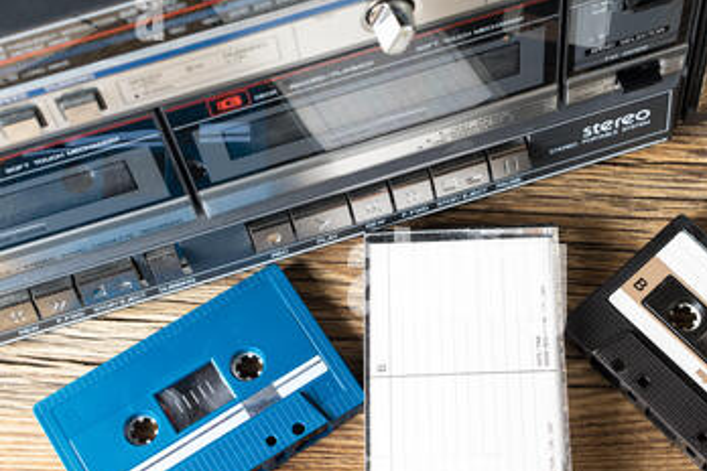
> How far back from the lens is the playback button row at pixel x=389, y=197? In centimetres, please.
About 61.2 centimetres from the camera.
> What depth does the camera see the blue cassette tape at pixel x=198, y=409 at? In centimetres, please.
About 61.3 centimetres.
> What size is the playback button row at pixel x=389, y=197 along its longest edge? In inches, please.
Estimated 4.1 inches.
